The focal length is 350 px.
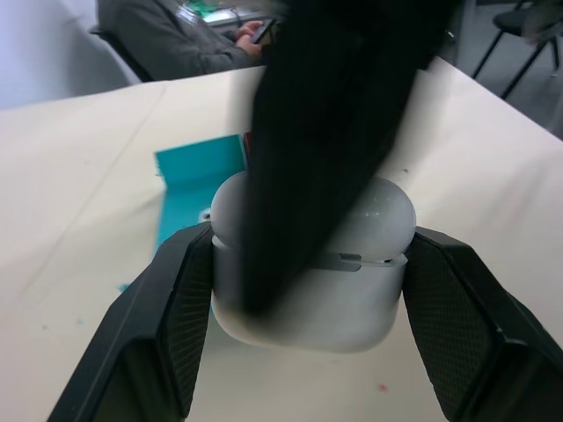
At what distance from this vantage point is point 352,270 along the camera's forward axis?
0.081m

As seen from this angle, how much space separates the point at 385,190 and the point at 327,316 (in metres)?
0.033

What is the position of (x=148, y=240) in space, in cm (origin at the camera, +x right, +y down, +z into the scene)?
(-10.6, 2.3, 28.4)

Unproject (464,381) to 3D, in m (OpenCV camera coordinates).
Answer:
(0.035, 0.032, 0.065)

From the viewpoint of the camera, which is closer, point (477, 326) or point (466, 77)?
point (477, 326)

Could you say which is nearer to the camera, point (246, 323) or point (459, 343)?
point (459, 343)

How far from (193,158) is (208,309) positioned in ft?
0.793

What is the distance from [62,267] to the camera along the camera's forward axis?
0.278 metres

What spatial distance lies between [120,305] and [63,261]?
0.267 m

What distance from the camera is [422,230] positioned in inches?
3.56

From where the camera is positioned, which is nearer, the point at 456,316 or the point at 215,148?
the point at 456,316

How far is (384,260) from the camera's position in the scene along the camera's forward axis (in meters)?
0.082

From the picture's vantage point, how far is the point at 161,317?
0.060m

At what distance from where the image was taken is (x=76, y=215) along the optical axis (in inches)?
13.21

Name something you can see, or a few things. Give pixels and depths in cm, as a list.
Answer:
- white case (352, 273): 8.1 cm

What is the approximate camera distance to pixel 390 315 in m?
0.088

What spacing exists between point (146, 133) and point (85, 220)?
0.599 ft

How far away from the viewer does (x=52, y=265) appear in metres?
0.283
